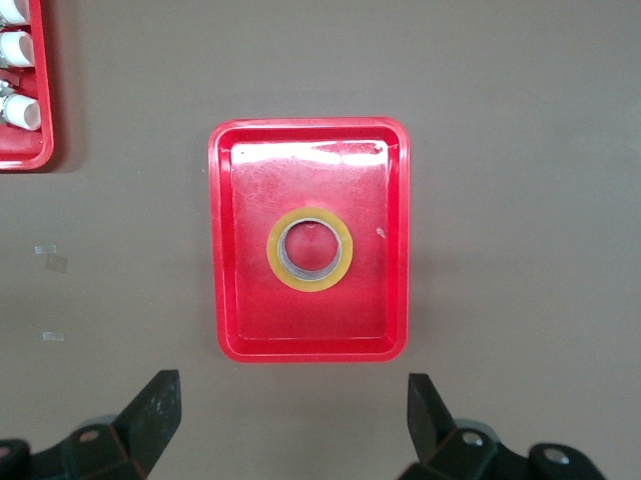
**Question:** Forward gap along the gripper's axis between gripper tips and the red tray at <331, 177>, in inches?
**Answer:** 15.4 in.

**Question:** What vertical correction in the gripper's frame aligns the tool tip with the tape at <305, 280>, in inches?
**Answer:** In the gripper's own frame, the vertical correction needed to align with the tape at <305, 280> is 1.2 in down.

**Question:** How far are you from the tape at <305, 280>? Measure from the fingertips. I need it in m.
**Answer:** roughly 0.343 m

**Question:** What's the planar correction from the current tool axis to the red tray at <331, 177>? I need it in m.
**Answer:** It's 0.025 m to the right and 0.105 m up in the gripper's frame.

